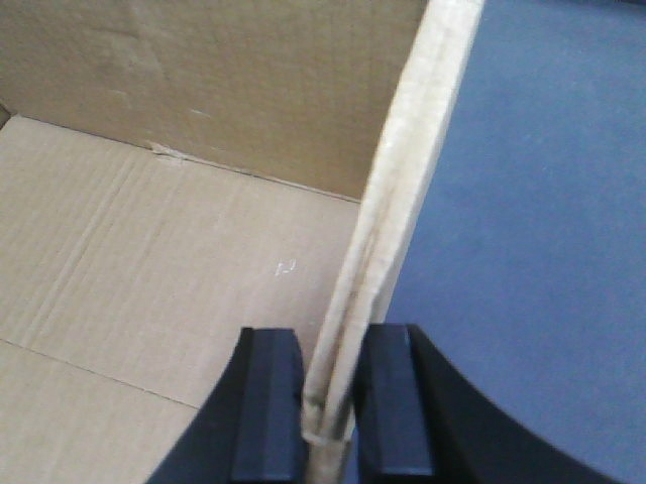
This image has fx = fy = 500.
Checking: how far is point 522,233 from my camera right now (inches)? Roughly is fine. around 21 in
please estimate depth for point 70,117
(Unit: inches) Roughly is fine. around 14 in
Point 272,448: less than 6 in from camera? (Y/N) Y
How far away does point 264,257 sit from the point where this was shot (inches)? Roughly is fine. around 12 in
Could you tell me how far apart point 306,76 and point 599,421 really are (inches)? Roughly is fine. around 16 in
